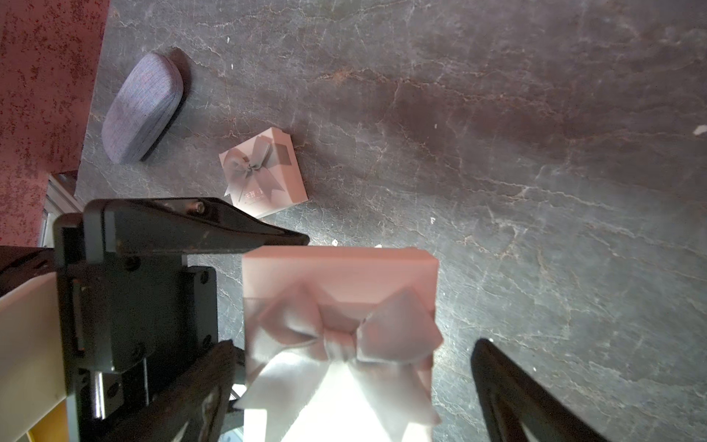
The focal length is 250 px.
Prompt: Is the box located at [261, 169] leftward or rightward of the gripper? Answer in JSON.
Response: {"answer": "left"}

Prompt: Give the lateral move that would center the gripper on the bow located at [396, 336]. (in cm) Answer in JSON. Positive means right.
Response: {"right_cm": 1.5}

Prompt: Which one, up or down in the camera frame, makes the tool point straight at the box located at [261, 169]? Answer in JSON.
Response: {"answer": "up"}

